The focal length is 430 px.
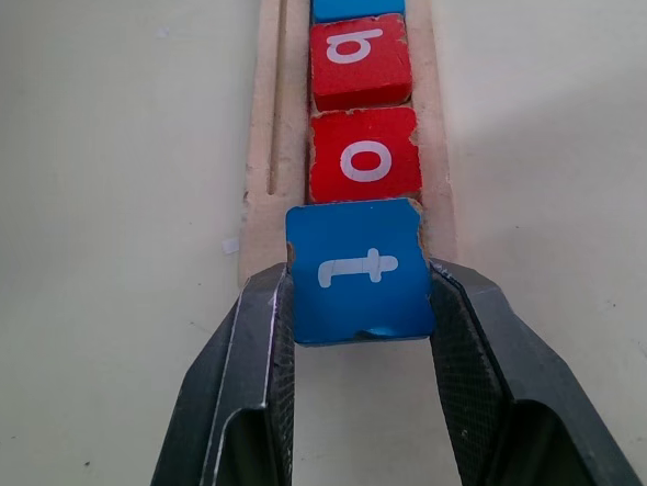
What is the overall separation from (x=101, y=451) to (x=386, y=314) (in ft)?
0.26

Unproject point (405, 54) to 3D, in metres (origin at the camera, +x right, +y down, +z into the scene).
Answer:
(0.024, -0.055, 0.127)

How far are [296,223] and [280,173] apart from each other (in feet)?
0.09

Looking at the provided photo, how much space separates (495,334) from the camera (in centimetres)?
6.7

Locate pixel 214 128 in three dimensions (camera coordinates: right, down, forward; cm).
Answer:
(-3.4, -3.5, 13.5)

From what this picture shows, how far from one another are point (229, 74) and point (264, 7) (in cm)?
2.6

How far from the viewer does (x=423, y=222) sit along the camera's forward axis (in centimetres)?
11.2

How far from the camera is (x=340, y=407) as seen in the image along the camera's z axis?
94 millimetres

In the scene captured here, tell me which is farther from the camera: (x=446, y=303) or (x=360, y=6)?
(x=360, y=6)

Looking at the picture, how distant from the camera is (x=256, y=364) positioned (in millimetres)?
64

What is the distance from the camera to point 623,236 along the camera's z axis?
0.353 feet

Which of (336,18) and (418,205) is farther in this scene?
(336,18)

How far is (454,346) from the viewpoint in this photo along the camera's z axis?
0.08 metres

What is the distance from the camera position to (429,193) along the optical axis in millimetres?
116

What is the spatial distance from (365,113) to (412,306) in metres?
0.06

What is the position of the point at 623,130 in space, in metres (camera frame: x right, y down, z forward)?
(0.082, -0.031, 0.118)

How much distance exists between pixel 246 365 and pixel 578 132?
0.11m

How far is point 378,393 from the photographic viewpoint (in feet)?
0.31

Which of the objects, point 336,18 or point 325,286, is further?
point 336,18

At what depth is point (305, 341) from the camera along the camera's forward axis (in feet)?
0.30
